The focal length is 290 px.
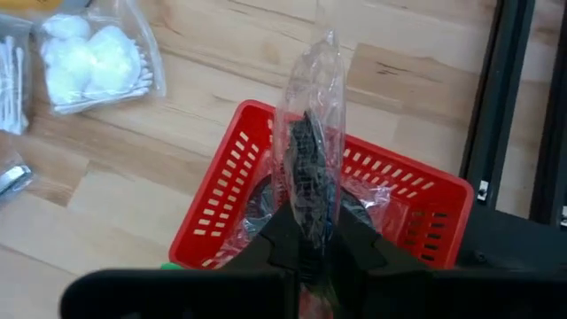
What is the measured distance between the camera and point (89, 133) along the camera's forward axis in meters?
0.25

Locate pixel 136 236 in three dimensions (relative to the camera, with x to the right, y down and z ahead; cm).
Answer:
(-11.9, 6.1, 22.9)

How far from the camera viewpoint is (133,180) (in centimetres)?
24.0

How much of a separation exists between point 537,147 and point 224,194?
24.7 centimetres

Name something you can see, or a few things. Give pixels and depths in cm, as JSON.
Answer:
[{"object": "red tray", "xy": [230, 222], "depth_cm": 20.7}]

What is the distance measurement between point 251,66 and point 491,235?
22.4 cm

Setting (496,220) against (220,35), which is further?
(220,35)

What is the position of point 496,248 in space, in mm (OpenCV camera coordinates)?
(138, 57, 186)

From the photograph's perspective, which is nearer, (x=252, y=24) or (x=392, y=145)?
(x=392, y=145)

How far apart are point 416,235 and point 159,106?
232 mm

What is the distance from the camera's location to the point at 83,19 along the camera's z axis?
0.24 m

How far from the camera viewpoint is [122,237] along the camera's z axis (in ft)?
0.75

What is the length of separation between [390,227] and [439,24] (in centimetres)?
18.8

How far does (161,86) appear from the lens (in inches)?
9.87

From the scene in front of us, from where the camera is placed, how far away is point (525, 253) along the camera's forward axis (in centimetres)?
18.3

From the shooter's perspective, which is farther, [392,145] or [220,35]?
[220,35]

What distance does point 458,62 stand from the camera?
0.812ft

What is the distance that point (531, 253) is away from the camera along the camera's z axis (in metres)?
0.18
